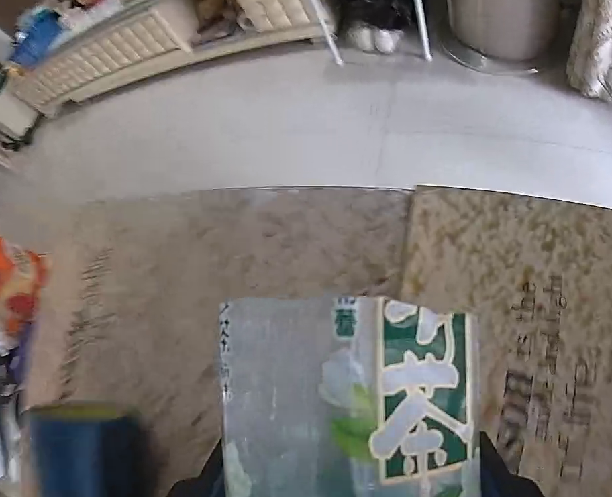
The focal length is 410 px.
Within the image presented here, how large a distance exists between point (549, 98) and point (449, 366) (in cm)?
130.1

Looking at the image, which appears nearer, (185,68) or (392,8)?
(392,8)

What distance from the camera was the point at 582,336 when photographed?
0.176 meters

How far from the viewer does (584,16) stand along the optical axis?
0.782 metres

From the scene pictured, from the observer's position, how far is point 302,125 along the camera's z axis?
49.94 inches

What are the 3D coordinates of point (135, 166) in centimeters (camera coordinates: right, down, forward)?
(-65.5, -34.0, 148.5)

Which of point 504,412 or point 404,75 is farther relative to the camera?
point 404,75

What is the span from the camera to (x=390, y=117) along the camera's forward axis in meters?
1.179

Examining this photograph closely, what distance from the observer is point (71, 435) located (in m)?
0.196

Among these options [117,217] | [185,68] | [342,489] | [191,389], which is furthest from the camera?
[185,68]

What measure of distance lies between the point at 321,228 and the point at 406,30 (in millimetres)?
1291

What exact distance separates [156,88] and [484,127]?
1.339m

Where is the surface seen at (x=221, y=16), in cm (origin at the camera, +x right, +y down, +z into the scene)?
(-36.8, -97.9, 150.1)

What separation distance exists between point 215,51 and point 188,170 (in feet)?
1.793

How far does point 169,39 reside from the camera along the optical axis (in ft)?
4.825

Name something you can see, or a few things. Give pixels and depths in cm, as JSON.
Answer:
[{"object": "blue cup", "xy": [84, 469], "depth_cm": 19.4}]

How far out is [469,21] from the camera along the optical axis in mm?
1065

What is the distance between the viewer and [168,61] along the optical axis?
62.72 inches
